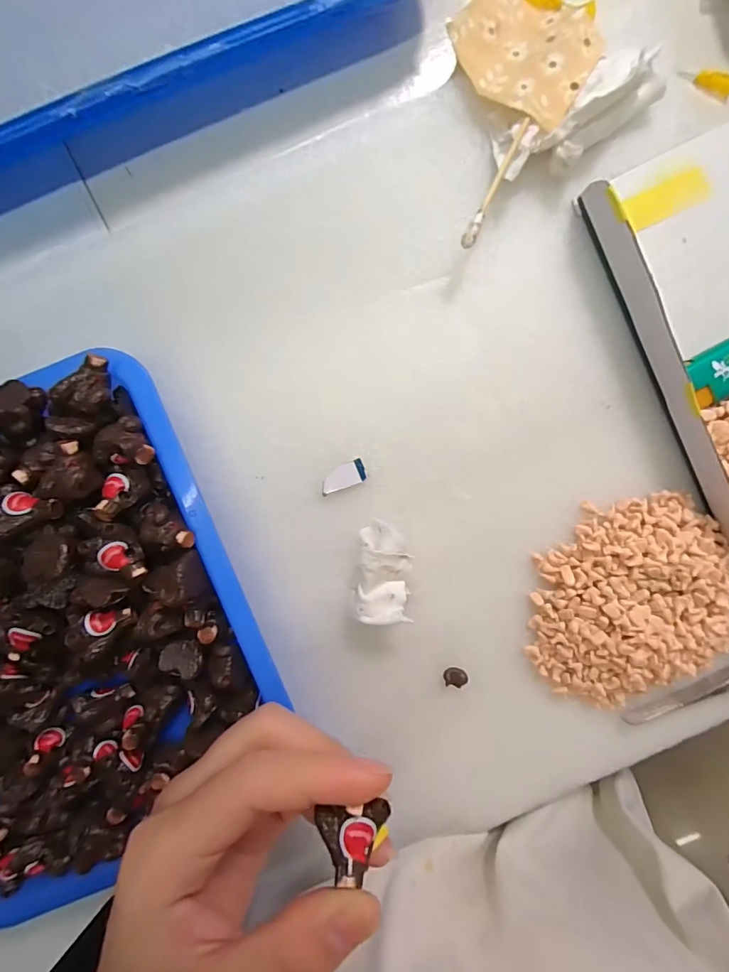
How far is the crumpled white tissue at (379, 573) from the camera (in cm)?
20.8
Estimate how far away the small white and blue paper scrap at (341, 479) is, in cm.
21.2
